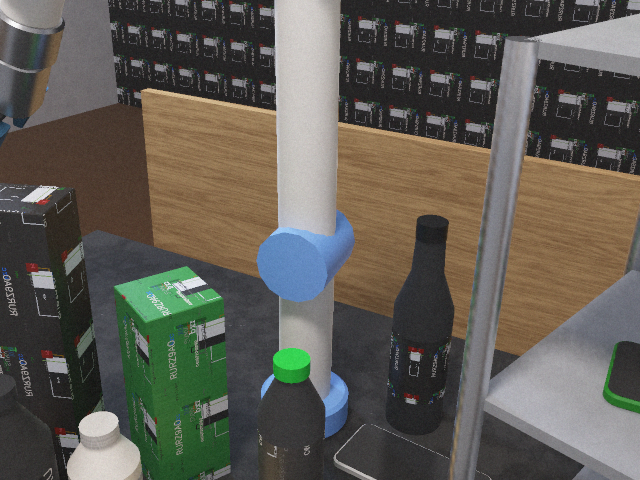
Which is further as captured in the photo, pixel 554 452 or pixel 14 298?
pixel 554 452

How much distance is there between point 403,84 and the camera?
3.627m

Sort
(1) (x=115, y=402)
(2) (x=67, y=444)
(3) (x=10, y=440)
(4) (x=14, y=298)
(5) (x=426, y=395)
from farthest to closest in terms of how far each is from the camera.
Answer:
(1) (x=115, y=402) → (5) (x=426, y=395) → (2) (x=67, y=444) → (4) (x=14, y=298) → (3) (x=10, y=440)

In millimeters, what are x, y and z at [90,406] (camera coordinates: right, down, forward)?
(-206, 150, 642)

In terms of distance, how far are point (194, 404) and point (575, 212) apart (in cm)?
55.9

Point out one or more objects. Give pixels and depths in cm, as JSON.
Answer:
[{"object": "box", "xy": [175, 374], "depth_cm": 60.5}]

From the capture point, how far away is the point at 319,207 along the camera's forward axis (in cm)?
63.8

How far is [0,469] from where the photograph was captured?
0.512 meters

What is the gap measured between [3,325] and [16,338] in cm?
1.5

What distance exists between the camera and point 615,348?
483 mm

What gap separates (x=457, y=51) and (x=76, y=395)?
10.184 ft

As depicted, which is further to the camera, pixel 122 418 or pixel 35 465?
pixel 122 418

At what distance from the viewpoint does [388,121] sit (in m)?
3.750

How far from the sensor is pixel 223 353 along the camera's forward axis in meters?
0.628

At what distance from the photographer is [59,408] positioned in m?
0.609

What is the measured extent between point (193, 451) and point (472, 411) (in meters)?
0.307

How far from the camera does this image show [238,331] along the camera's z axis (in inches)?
35.92

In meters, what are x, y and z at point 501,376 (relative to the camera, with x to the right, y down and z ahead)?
(0.118, 0.089, 0.464)
